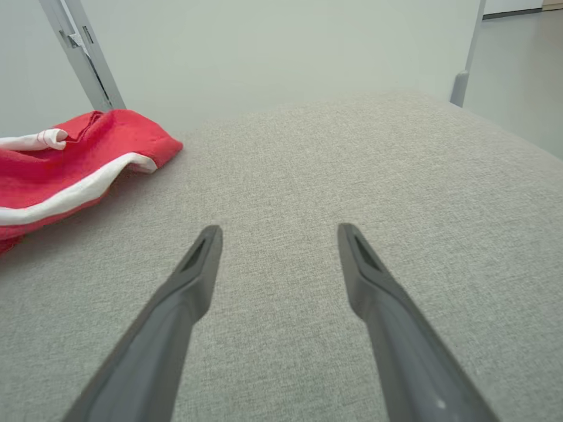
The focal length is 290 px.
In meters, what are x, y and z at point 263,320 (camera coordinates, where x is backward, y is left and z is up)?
(-0.177, 0.011, -0.067)

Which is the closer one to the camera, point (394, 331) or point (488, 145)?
point (394, 331)

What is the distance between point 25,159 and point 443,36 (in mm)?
960

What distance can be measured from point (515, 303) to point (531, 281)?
0.074ft

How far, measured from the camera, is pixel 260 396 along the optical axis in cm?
15.0

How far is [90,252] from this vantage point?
224 mm

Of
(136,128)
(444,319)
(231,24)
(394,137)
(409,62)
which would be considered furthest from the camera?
(409,62)

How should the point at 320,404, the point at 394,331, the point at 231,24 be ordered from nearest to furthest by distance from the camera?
the point at 394,331, the point at 320,404, the point at 231,24

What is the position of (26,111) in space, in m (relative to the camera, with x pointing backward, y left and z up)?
(-0.660, 0.621, 0.244)

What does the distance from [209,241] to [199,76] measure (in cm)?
72.3

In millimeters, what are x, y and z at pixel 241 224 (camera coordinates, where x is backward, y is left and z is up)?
(-235, 32, -11)

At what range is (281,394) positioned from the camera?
150 mm

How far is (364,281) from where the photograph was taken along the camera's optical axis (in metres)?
0.082

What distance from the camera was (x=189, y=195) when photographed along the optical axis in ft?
0.884

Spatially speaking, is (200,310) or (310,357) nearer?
(200,310)

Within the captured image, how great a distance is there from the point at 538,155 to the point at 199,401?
1.168 ft

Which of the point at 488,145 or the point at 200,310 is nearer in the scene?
the point at 200,310

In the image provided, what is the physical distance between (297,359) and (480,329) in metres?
0.104

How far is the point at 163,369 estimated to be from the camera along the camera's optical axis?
61 mm

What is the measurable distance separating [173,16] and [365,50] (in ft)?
1.567

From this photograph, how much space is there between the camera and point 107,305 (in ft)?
0.621

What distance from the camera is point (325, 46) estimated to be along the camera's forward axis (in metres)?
0.734

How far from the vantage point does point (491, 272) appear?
0.190 m
